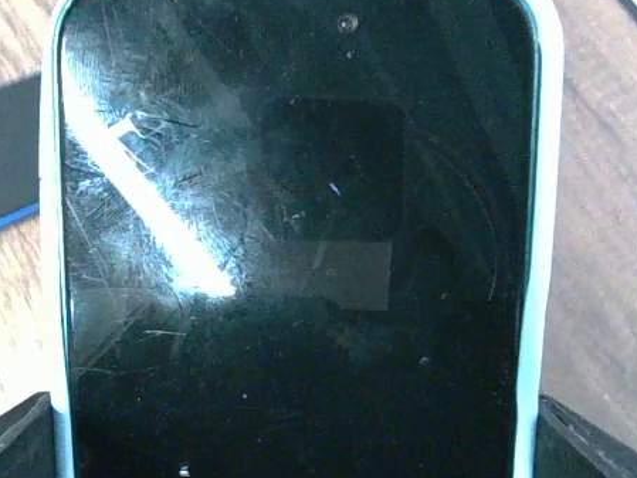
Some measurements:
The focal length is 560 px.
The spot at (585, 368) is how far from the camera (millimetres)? 303 millimetres
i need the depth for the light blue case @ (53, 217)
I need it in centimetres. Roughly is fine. 8 centimetres
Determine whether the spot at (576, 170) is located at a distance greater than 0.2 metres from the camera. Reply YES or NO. YES
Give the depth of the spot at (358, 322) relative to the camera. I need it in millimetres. 85 millimetres
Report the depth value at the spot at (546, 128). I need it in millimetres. 81 millimetres
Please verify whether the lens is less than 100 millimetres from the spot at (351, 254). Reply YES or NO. YES
